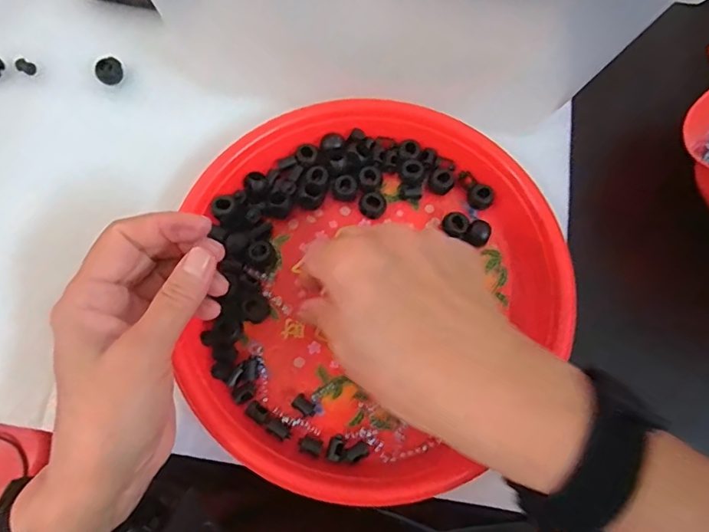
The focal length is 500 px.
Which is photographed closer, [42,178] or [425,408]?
[425,408]

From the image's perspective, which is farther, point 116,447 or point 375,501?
point 375,501

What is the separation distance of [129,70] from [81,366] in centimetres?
23.8

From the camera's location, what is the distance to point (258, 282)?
1.034 feet

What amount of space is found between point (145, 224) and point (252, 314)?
0.297ft

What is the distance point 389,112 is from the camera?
0.339m

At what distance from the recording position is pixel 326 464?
0.287m

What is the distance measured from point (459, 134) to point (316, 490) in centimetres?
23.8

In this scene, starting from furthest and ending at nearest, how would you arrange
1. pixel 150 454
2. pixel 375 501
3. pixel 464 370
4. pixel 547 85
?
pixel 547 85, pixel 375 501, pixel 150 454, pixel 464 370

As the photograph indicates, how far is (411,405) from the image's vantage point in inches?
7.50

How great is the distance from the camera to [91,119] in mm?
356

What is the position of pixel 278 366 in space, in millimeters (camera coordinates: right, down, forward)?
(-46, 62, 307)

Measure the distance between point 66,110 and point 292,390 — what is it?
25.6cm

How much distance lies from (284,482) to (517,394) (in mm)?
147

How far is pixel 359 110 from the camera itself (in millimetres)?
338

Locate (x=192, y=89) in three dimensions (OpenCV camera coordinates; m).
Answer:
(-0.115, -0.125, 0.356)

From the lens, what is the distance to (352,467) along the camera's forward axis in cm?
28.7

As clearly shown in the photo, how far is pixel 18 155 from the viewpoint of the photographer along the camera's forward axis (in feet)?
1.144

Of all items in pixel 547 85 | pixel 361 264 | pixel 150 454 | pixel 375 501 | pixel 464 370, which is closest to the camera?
pixel 464 370

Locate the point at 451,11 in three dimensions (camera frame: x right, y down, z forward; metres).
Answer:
(0.052, -0.136, 0.269)

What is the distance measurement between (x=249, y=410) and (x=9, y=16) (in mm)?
346

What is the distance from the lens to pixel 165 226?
0.249 metres
